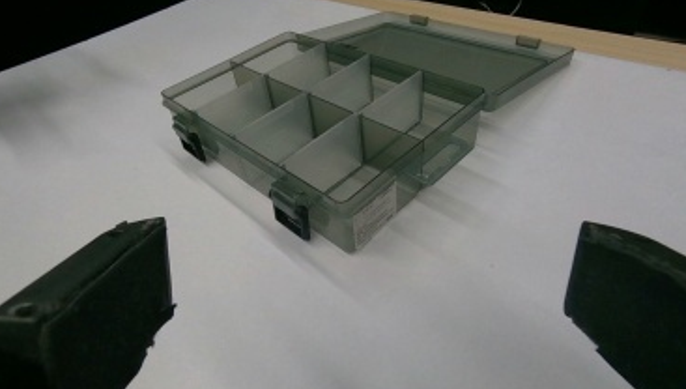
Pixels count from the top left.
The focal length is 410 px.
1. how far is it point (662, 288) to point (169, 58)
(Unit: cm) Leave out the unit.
50.4
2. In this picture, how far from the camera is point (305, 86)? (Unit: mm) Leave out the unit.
338
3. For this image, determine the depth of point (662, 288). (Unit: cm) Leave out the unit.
6.6
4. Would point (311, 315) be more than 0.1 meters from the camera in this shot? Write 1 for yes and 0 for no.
1
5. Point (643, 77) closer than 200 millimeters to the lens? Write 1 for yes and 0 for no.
0
